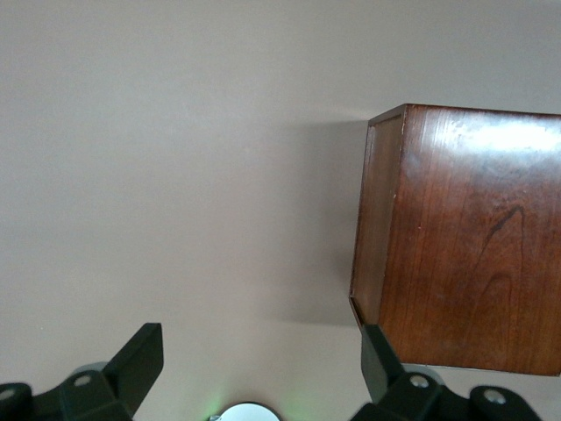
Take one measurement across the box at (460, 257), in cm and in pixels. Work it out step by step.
Actual size ~ 33.7 cm
Opposite edges: (452, 365), (471, 110)
Size in the image = sqrt((471 - 452)**2 + (365 - 110)**2) = 256 px
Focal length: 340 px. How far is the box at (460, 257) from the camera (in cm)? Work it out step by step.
Depth = focal length * actual size / size in the image = 340 * 33.7 / 256 = 44.8 cm
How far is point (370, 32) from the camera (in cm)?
59.0
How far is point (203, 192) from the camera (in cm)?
64.8
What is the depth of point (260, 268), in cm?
67.1
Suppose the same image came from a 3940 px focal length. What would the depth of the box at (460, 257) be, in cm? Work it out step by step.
Depth = focal length * actual size / size in the image = 3940 * 33.7 / 256 = 518.7 cm
